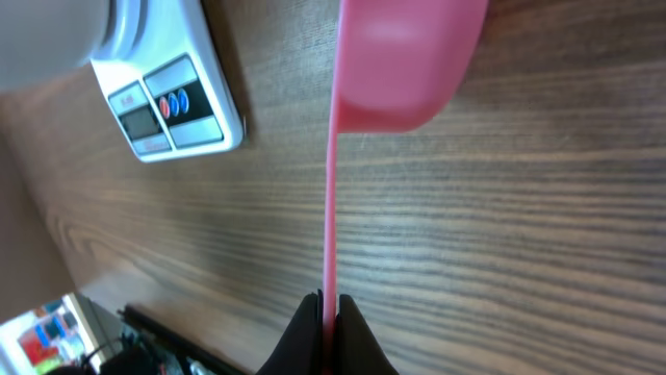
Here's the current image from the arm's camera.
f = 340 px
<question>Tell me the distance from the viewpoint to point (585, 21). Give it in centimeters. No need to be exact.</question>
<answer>10 cm.</answer>
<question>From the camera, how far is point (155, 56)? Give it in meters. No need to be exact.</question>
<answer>0.22 m.</answer>
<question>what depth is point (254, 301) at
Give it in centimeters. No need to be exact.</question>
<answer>30 cm.</answer>
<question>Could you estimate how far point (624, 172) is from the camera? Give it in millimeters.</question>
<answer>111 mm.</answer>
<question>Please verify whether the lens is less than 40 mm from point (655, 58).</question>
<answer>No.</answer>
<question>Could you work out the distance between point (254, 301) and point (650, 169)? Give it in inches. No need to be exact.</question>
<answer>11 in.</answer>
